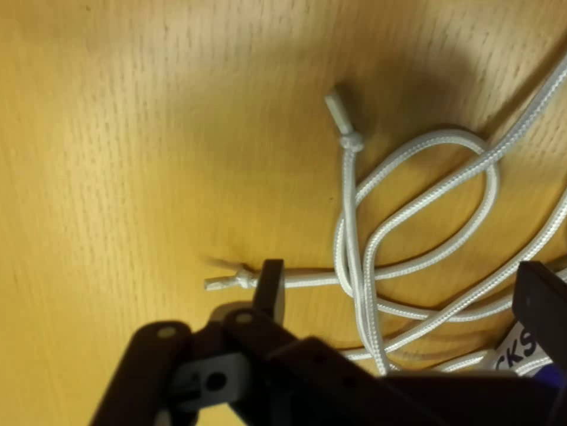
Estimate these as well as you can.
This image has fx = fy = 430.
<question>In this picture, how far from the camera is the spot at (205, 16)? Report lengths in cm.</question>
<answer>Roughly 18.1 cm.</answer>
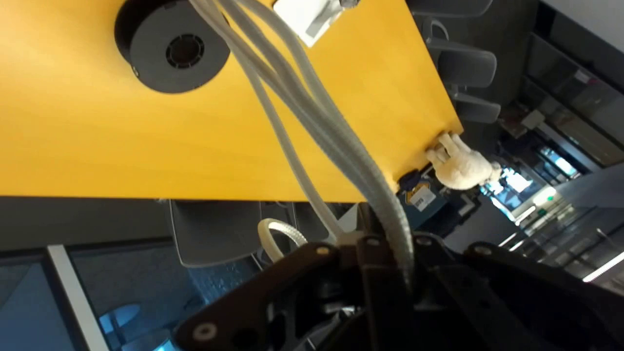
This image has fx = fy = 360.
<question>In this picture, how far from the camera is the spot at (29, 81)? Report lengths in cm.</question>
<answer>Roughly 60.8 cm.</answer>
